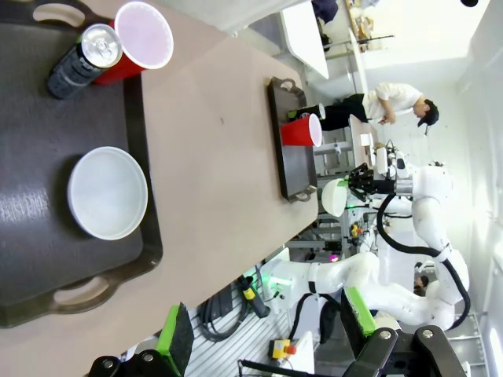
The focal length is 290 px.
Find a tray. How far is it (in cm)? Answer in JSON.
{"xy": [49, 258], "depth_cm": 29.0}
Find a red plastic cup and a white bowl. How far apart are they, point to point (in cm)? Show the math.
Red plastic cup: pixel (302, 131), depth: about 80.0 cm
White bowl: pixel (107, 186), depth: about 36.1 cm
Difference in the image plane: about 39.6 cm
Depth difference = 80.0 - 36.1 = 43.9 cm
Total distance = sqrt(difference in the image plane^2 + depth difference^2) = sqrt(39.6^2 + 43.9^2) = 59.1 cm
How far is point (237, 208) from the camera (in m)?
0.671
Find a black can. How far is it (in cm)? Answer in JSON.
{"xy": [97, 50], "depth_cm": 23.4}
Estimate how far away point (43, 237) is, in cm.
28.6
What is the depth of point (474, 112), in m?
3.739
